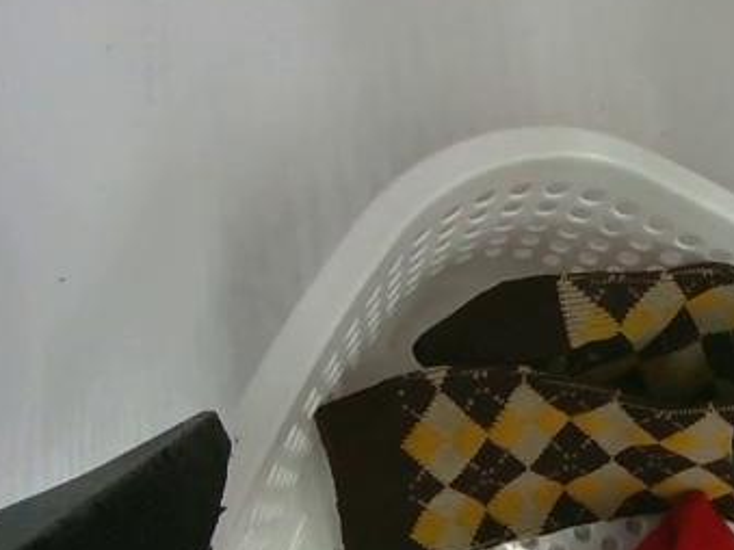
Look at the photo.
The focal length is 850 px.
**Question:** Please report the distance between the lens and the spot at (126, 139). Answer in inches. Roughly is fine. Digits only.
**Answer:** 12

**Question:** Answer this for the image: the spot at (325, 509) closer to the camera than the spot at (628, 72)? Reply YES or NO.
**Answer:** YES.

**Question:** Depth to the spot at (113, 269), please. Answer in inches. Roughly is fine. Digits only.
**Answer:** 12

